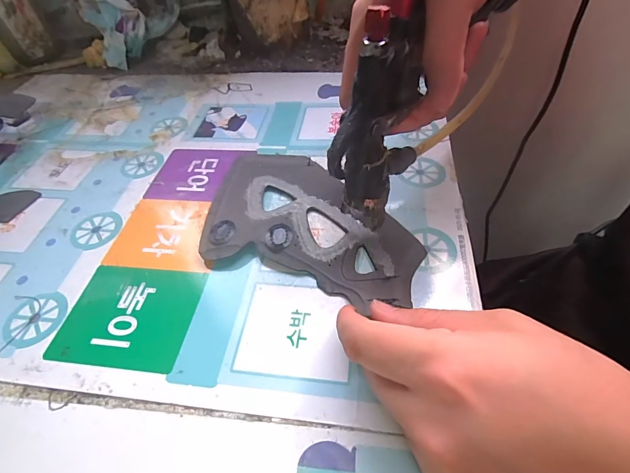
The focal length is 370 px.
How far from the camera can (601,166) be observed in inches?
27.09

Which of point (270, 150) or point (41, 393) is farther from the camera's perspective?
point (270, 150)

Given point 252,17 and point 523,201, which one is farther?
point 523,201

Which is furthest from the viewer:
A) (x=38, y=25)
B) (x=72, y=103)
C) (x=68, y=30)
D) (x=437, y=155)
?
(x=68, y=30)

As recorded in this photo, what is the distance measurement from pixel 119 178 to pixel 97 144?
7.3 cm

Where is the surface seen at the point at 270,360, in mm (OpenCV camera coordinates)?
(-26, 72, 214)

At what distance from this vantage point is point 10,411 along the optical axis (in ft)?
0.671

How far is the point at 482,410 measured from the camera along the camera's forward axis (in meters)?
0.127

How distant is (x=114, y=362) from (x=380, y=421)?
16.0 centimetres

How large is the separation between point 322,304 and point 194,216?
13.4 cm

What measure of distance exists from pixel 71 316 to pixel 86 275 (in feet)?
0.107

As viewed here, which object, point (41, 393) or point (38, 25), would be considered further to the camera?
point (38, 25)

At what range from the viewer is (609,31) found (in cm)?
55.7

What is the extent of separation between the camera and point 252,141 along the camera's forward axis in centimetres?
36.1

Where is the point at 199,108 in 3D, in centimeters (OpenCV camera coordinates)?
(-13.0, -14.5, 41.3)

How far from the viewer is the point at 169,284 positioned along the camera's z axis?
255mm

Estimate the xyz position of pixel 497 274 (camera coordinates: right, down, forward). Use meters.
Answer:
(0.215, 0.044, 0.431)

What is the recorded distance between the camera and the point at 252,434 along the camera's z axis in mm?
188

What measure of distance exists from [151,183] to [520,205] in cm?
70.8

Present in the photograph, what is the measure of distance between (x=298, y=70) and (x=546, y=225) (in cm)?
61.3

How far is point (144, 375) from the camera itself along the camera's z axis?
21.4cm

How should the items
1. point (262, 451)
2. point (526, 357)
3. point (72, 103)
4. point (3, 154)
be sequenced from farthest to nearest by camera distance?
point (72, 103), point (3, 154), point (262, 451), point (526, 357)

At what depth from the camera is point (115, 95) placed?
0.447 meters
